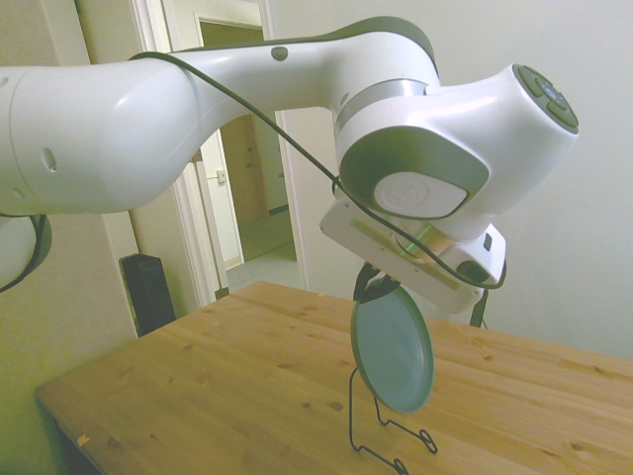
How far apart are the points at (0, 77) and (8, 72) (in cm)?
0.7
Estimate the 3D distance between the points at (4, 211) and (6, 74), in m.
0.10
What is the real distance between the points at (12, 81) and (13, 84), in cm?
0.4
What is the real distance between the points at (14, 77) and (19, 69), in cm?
1.2
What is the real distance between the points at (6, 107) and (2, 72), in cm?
3.5
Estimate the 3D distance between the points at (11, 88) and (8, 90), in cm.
0.2
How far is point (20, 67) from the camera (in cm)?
27.4
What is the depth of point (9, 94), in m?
0.25
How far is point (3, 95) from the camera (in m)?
0.25
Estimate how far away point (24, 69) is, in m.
0.27
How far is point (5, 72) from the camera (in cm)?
26.5
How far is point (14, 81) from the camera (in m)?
0.26
